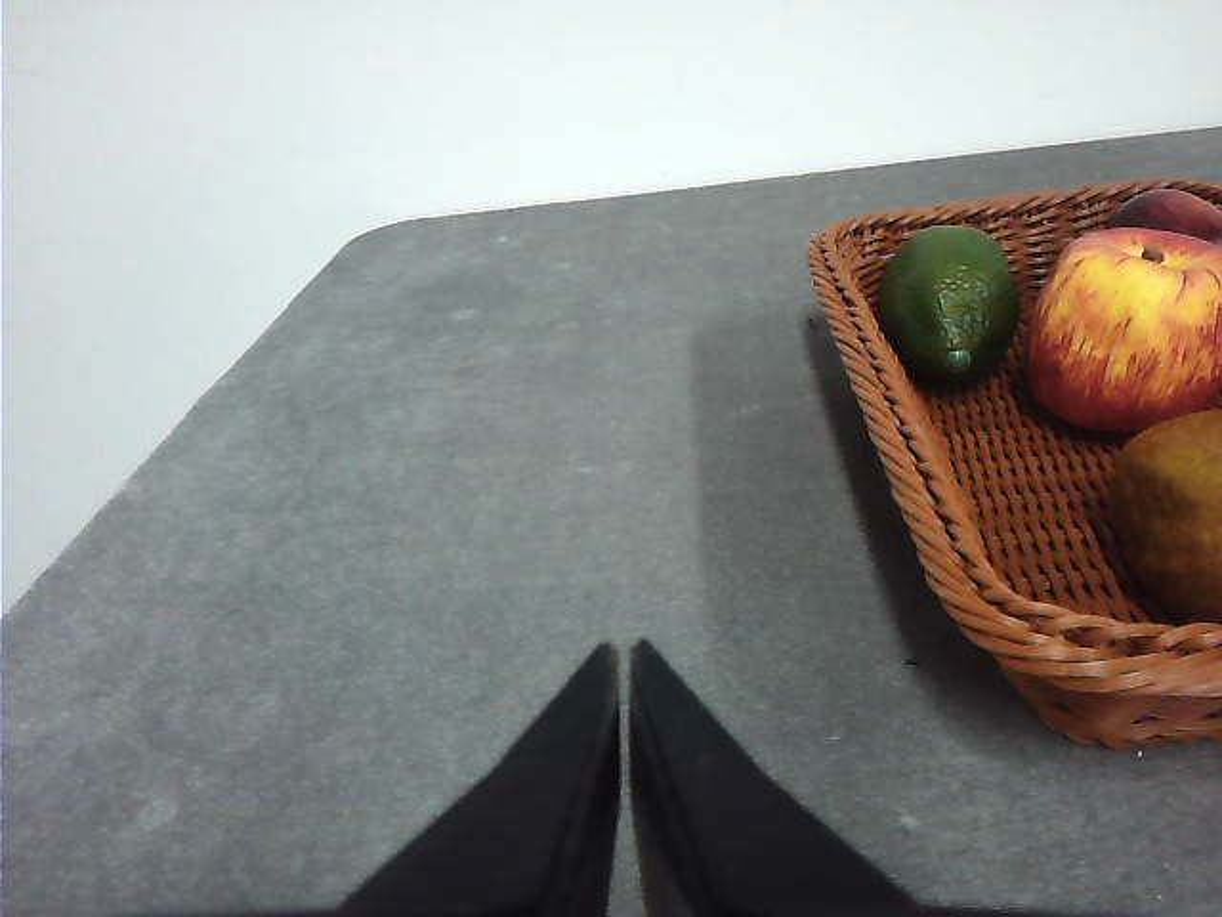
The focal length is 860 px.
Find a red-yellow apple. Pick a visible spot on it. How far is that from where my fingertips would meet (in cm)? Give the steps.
Where the fingertips would meet: pixel (632, 667), depth ≈ 12.3 cm
Red-yellow apple: pixel (1133, 327), depth ≈ 29.4 cm
Forward = object depth - fingertip depth = 29.4 - 12.3 = 17.1 cm
Right of the fingertips ≈ 17.0 cm
Down from the fingertips ≈ -7.4 cm
Distance = sqrt(forward^2 + right^2 + down^2) = sqrt(17.1^2 + 17.0^2 + (-7.4)^2) = 25.2 cm
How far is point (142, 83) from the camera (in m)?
0.682
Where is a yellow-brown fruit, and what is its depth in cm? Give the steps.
Location: (1177, 505)
Opposite edges: (1165, 421), (1165, 610)
Apparent size = 610 - 421 = 189 px
Actual size ≈ 5.6 cm
Distance from the camera = focal length * actual size / apparent size = 860 * 5.6 / 189 = 25.5 cm
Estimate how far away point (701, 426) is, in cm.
39.7
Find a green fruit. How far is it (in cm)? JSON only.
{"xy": [946, 295], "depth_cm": 35.0}
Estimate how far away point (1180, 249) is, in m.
0.308
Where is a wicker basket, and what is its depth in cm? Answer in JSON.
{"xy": [953, 518], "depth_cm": 23.0}
